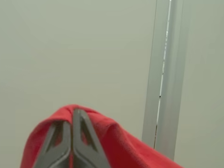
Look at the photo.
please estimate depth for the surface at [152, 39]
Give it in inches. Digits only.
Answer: 18.9
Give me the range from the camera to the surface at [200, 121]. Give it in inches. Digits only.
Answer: 20.8
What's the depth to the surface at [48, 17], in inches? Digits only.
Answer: 15.7
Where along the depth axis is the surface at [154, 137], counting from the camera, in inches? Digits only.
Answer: 19.1
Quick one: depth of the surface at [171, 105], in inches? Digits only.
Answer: 19.6
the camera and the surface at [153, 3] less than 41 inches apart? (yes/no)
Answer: Yes.
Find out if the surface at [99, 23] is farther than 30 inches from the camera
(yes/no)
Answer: No.
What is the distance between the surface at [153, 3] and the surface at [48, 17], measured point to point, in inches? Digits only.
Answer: 8.2
